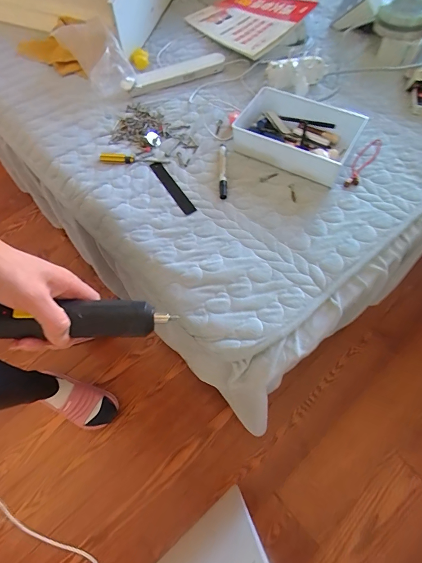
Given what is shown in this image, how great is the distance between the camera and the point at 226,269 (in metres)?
0.567

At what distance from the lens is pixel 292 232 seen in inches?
23.71

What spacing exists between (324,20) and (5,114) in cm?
84.5

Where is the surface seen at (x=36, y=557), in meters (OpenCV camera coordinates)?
(-0.410, 0.649, 0.804)

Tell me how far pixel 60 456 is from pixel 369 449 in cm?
78.8

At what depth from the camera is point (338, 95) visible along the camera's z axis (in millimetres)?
769

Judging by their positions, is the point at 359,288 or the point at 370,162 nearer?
the point at 359,288

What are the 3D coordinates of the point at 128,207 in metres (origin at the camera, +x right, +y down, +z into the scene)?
(-0.152, -0.136, 0.631)

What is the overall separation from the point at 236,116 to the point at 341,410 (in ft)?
2.550

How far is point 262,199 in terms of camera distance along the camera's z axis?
2.085ft

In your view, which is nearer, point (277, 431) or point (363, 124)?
point (363, 124)

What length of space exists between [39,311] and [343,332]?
87.1cm

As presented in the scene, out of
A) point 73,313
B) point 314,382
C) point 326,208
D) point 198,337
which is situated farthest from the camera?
point 314,382

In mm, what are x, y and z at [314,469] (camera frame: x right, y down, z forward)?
(259, 468, 855)

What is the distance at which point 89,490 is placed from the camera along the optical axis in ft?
2.772

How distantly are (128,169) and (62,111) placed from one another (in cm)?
24.1

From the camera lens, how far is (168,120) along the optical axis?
756 millimetres

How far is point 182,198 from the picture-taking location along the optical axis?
2.119 feet

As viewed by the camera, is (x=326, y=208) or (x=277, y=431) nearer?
(x=326, y=208)

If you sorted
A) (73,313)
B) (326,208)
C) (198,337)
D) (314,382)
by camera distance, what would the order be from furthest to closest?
(314,382) > (326,208) > (198,337) > (73,313)

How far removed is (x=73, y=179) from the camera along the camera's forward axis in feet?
2.183

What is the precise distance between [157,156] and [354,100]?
446 mm

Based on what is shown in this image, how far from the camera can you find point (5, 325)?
11.97 inches
